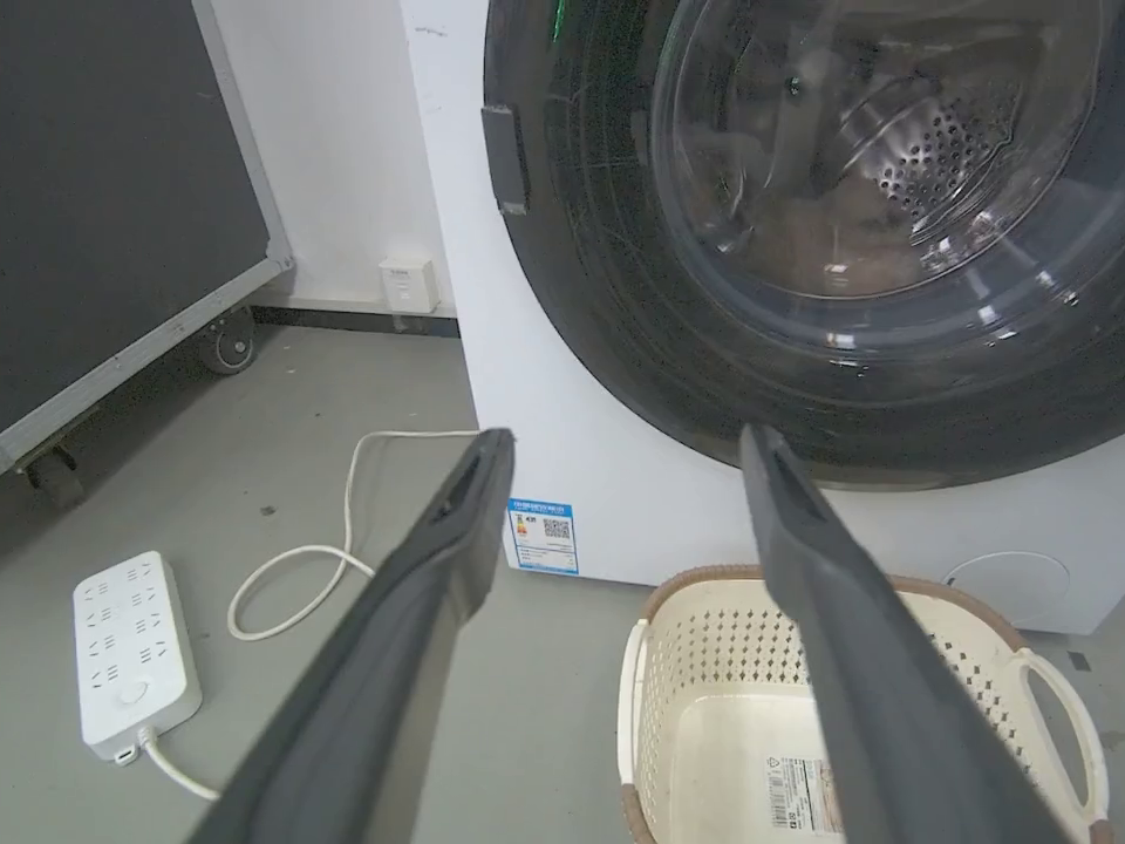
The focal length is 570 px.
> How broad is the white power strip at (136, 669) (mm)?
109
